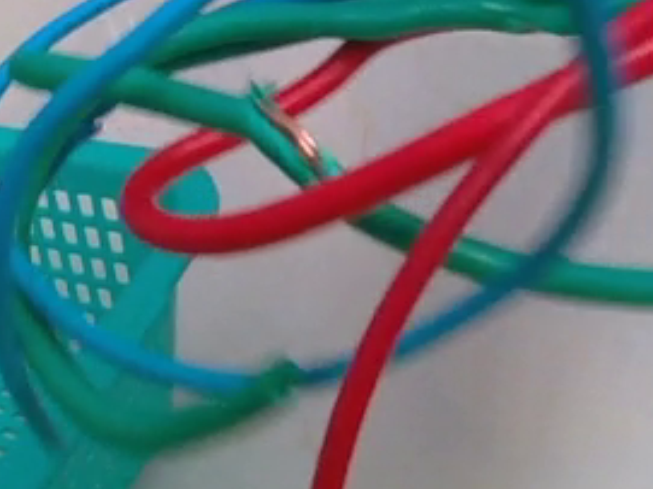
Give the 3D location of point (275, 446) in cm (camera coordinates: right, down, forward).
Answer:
(-1.9, 7.7, 35.8)

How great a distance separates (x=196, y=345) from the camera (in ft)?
1.323

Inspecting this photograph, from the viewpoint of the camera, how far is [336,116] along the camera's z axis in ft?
1.694

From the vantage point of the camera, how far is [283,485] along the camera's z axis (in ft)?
1.133

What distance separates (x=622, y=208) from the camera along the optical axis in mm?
430

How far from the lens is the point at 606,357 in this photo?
14.48 inches

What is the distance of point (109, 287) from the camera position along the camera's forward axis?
0.360 meters

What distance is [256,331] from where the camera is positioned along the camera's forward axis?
0.405m

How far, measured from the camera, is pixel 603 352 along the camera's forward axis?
370 mm

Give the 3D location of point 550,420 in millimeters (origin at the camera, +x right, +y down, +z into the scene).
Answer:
(82, 65, 350)

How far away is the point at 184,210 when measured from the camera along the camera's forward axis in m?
0.307
